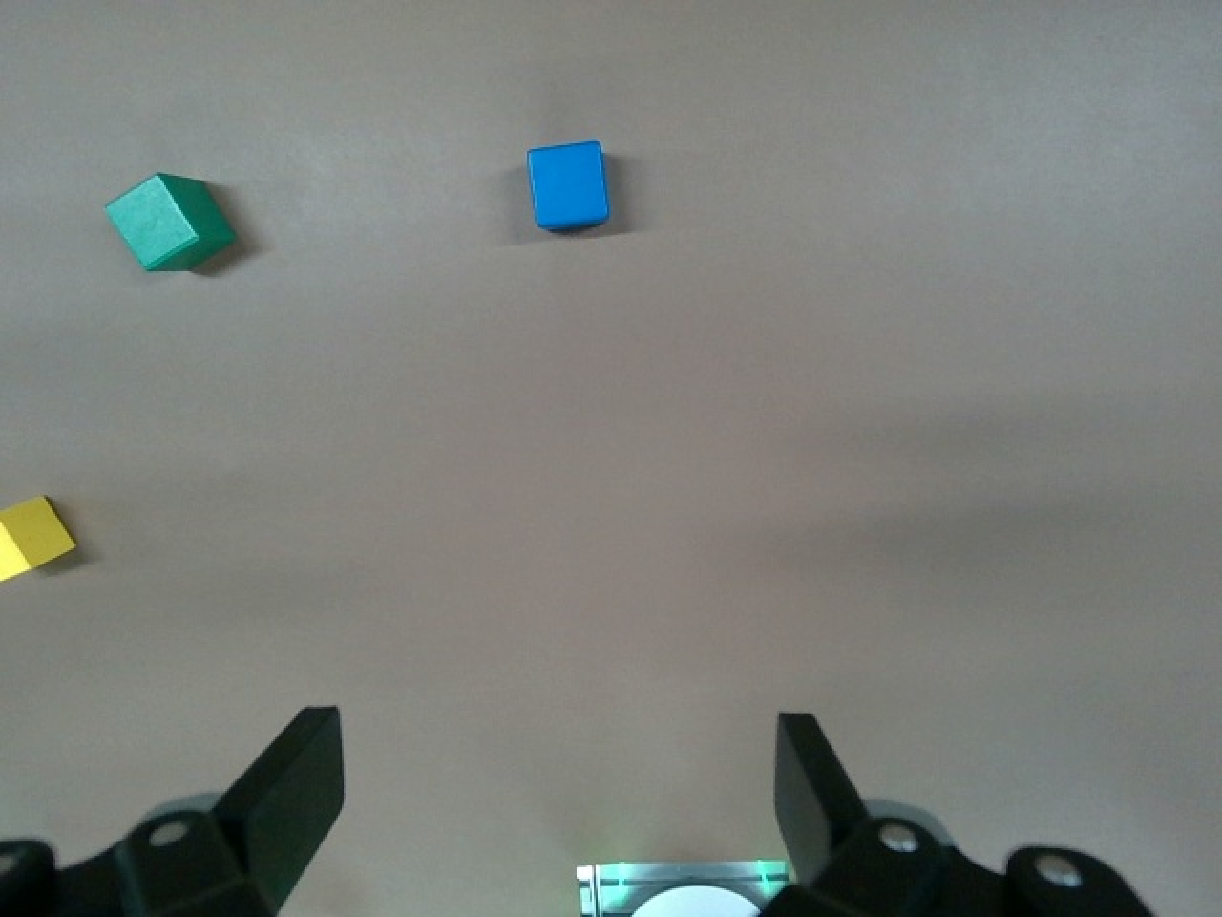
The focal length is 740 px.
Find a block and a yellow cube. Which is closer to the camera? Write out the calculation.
Block: pixel (172, 224), depth ≈ 50.0 cm
Yellow cube: pixel (35, 535), depth ≈ 59.1 cm
Comparison: 50.0 < 59.1
Answer: block
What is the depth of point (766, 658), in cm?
62.8
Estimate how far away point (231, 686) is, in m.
0.65
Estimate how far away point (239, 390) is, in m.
0.58
